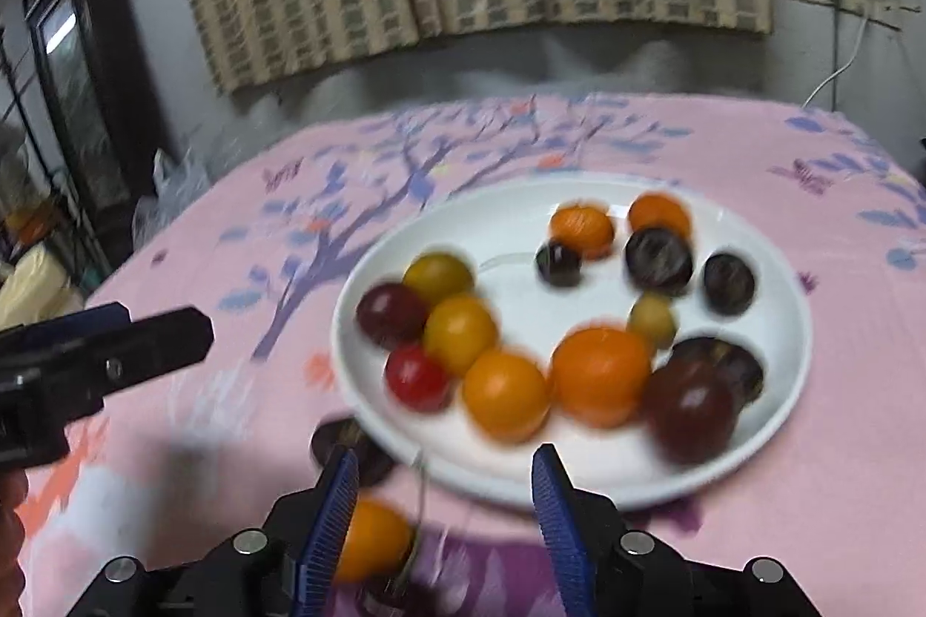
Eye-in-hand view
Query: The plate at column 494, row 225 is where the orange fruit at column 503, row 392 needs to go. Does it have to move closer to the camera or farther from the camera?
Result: farther
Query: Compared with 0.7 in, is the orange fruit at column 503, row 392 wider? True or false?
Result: true
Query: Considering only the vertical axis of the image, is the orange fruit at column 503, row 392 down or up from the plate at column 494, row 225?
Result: down
